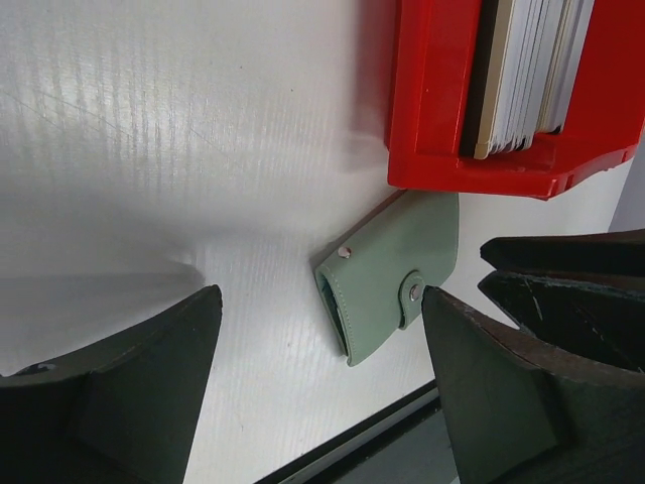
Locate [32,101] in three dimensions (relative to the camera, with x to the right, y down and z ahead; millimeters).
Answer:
(-75, -39, 100)

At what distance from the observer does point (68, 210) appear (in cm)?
11.3

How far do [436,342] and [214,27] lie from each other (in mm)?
126

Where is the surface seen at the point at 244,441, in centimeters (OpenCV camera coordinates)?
(-3.9, 9.5, 19.6)

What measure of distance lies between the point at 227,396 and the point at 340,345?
7.2 cm

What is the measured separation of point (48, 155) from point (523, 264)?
209mm

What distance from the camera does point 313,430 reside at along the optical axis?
9.20 inches

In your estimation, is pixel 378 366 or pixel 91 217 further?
pixel 378 366

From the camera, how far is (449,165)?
154mm

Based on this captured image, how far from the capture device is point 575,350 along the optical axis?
0.568ft

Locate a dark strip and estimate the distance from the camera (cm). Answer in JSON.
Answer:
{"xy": [353, 444], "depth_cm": 28.1}

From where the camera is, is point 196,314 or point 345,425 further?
point 345,425

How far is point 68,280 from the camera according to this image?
119 mm

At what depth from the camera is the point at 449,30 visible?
141mm

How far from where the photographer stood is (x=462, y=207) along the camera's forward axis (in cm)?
27.2

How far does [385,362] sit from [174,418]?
186 millimetres

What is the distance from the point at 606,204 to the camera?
57.5cm

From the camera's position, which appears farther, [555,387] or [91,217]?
[91,217]

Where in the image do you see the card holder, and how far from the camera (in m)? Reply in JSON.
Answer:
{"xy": [388, 272], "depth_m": 0.214}
